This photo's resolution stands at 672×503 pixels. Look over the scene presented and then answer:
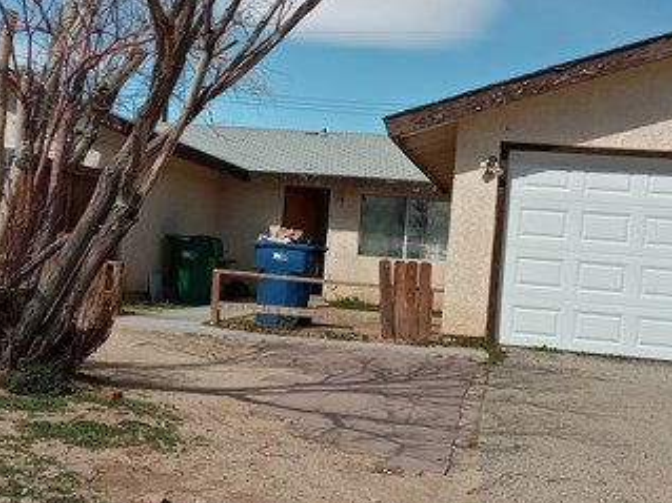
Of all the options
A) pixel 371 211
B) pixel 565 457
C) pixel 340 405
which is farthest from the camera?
pixel 371 211

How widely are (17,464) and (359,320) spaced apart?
10646mm

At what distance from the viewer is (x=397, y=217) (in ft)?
67.2

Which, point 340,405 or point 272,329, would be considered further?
point 272,329

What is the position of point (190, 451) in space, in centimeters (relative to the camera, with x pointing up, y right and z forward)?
(-124, -90, 570)

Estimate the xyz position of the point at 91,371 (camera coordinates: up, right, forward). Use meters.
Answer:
(-1.09, -2.22, 8.39)

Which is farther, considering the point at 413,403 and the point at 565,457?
the point at 413,403

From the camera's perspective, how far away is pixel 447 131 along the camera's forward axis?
13.1 metres

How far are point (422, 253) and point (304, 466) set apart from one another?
14.9 metres

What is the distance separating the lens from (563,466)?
6.17m

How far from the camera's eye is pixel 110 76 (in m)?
8.16

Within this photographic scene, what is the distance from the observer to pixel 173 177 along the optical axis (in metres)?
18.8

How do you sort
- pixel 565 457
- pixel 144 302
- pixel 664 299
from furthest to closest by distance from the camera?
pixel 144 302 → pixel 664 299 → pixel 565 457

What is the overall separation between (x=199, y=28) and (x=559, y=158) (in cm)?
641

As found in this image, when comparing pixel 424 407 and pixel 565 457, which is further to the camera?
pixel 424 407

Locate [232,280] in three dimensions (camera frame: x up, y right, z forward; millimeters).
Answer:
(-686, -2388, 21396)

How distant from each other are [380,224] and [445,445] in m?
14.1

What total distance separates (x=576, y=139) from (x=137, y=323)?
6.39 m

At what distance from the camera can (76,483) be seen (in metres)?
4.75

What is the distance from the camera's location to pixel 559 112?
12065mm

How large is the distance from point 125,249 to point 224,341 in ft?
19.3

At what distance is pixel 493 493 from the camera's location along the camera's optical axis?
548cm

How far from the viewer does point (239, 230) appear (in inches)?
877
